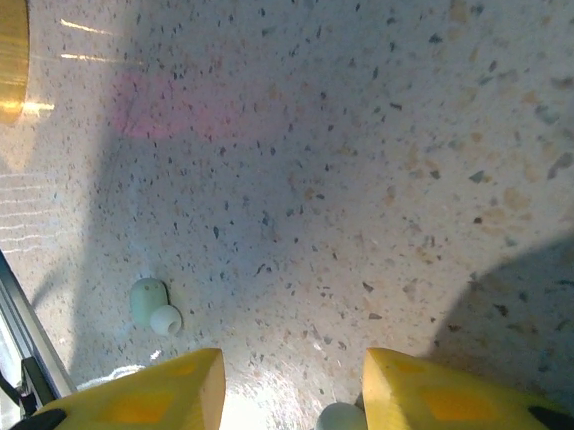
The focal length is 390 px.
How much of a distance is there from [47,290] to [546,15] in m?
0.349

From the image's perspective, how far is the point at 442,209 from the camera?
83 mm

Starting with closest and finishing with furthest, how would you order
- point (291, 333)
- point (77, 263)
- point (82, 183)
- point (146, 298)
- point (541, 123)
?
1. point (541, 123)
2. point (291, 333)
3. point (146, 298)
4. point (82, 183)
5. point (77, 263)

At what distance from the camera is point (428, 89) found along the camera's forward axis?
3.26 inches

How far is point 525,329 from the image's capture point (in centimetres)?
7.4

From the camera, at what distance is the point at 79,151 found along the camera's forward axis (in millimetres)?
226

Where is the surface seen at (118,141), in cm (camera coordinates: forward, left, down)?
(18.9, 8.1, -3.5)

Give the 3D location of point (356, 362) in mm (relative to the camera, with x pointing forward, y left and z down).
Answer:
(103, -19, 39)

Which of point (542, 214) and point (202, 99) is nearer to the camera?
point (542, 214)

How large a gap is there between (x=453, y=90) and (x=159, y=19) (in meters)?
0.122

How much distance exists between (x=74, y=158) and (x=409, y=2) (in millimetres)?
214

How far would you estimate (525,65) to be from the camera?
0.070 meters

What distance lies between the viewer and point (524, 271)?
7.3 cm

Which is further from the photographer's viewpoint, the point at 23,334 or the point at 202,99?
the point at 23,334

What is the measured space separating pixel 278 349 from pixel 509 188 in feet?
0.272

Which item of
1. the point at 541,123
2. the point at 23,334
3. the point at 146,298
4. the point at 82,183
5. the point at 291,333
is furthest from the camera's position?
the point at 23,334

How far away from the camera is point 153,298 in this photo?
163mm

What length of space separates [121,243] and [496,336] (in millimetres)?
176

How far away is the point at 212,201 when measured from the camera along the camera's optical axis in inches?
5.53

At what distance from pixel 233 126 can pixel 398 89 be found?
5.9 cm

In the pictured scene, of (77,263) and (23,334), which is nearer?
(77,263)

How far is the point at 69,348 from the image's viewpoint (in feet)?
0.933

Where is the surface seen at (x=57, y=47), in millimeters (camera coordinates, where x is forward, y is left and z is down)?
(233, 137, -100)
